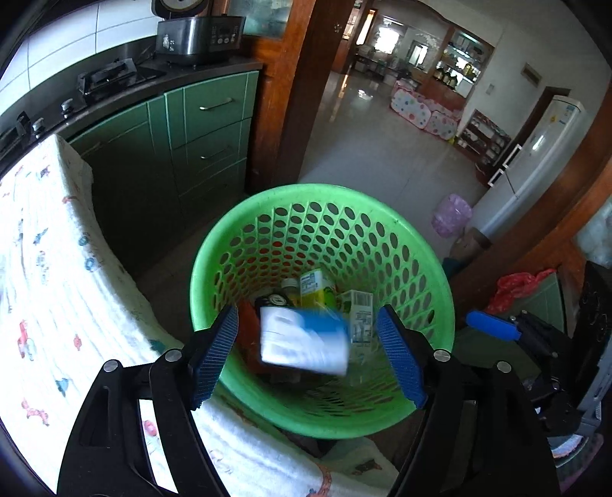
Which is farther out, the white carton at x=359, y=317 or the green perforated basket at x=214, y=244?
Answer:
The white carton.
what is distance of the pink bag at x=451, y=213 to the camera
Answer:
141 centimetres.
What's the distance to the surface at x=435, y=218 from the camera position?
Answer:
154 centimetres.
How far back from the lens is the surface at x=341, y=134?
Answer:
202 centimetres.
